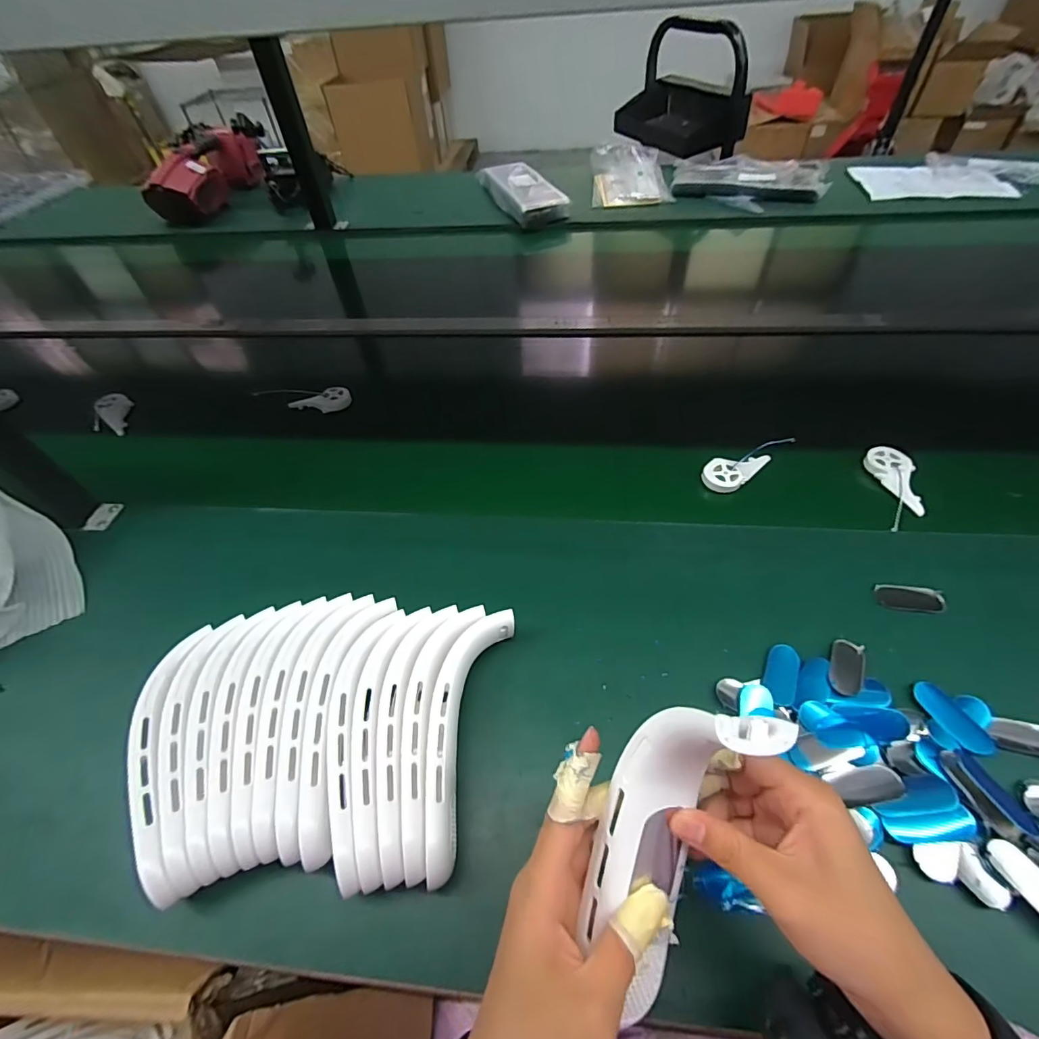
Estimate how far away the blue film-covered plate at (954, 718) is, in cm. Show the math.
Endpoints: (914, 683), (990, 755)
Real size ≈ 8.5 cm
Size in pixels = √((990 - 914)² + (755 - 683)²) = 105 px
Focal length ≈ 470 px
Distance = focal length × real size / size in pixels = 470 × 8.5 / 105 = 38.0 cm
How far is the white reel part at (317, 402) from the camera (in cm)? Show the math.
Endpoints: (289, 408), (350, 391)
Real size ≈ 9.4 cm
Size in pixels = √((350 - 289)² + (408 - 391)²) = 63 px
Distance = focal length × real size / size in pixels = 470 × 9.4 / 63 = 70.1 cm
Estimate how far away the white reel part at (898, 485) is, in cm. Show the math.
Endpoints: (865, 452), (899, 529)
Real size ≈ 9.7 cm
Size in pixels = √((899 - 865)² + (529 - 452)²) = 84 px
Distance = focal length × real size / size in pixels = 470 × 9.7 / 84 = 54.3 cm
